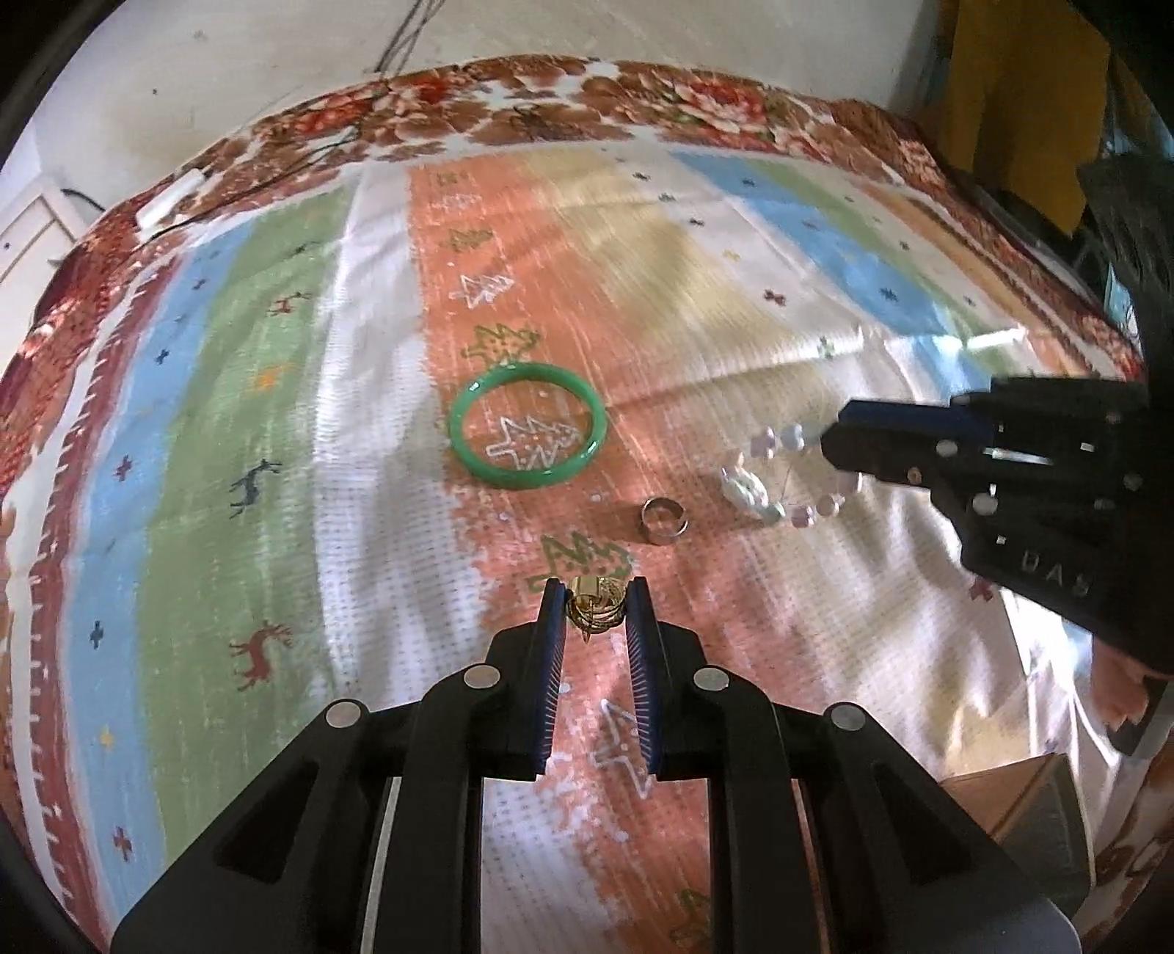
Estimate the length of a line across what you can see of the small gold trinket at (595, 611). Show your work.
Real span ≈ 1.6 cm
Edges: (594, 634), (598, 576)
Span in pixels = √((598 - 594)² + (634 - 576)²) = 58 px
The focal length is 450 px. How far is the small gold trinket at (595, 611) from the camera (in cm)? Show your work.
Distance from the camera = focal length · real span / span in pixels = 450 · 1.6 / 58 = 12.4 cm
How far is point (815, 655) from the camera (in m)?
0.159
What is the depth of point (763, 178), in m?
0.446
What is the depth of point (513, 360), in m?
0.232
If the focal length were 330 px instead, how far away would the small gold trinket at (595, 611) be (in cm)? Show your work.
Distance from the camera = focal length · real span / span in pixels = 330 · 1.6 / 58 = 9.1 cm
